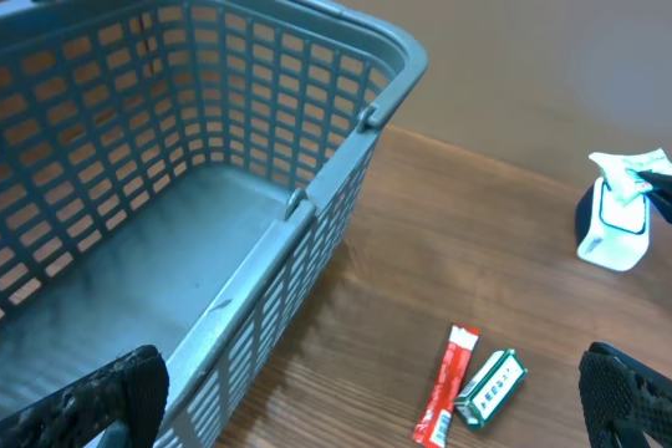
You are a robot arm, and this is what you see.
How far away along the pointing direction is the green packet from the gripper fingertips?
0.225 m more.
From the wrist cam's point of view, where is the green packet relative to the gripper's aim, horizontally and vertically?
Shift 0.110 m to the right and 0.276 m down.
